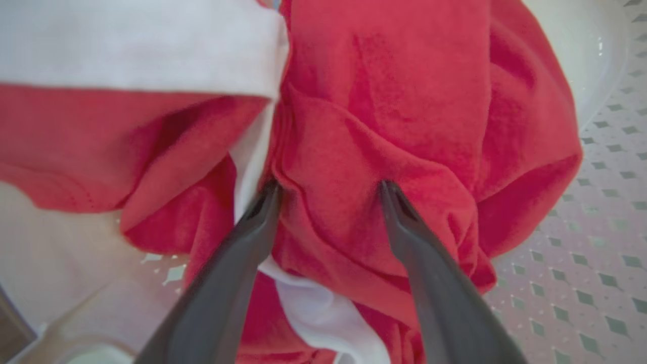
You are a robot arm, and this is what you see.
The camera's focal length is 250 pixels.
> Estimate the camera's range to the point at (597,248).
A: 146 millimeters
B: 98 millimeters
B: 98 millimeters
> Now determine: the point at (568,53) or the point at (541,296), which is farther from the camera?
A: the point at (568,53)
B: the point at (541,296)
A: the point at (568,53)
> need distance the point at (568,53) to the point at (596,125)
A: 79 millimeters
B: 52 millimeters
B: 52 millimeters
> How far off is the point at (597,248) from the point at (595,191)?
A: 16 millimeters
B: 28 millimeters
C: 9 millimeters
B: 28 millimeters
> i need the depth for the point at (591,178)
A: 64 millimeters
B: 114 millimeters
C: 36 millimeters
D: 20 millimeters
B: 114 millimeters
